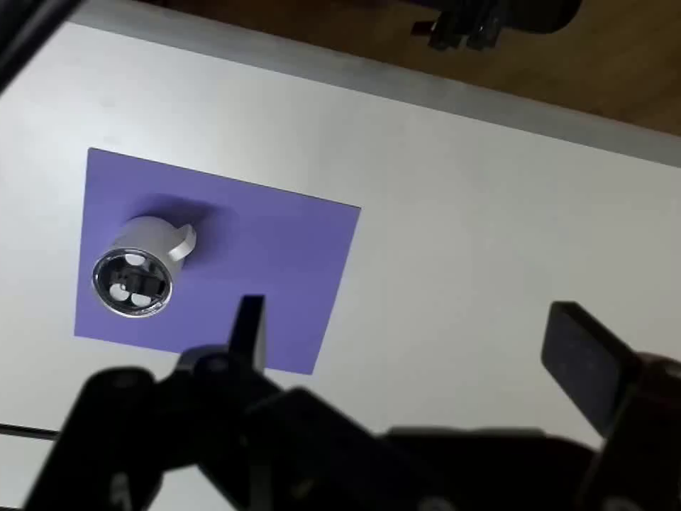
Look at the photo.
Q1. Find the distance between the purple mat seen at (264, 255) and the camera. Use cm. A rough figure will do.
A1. The purple mat seen at (264, 255) sits about 66 centimeters away.

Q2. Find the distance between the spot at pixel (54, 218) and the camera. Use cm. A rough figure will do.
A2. The spot at pixel (54, 218) sits about 60 centimeters away.

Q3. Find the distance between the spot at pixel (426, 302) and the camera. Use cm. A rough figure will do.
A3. The spot at pixel (426, 302) sits about 71 centimeters away.

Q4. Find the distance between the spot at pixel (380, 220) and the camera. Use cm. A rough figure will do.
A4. The spot at pixel (380, 220) sits about 65 centimeters away.

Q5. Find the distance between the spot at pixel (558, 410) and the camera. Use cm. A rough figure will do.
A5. The spot at pixel (558, 410) sits about 83 centimeters away.

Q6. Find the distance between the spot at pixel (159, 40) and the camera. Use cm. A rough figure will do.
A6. The spot at pixel (159, 40) sits about 54 centimeters away.

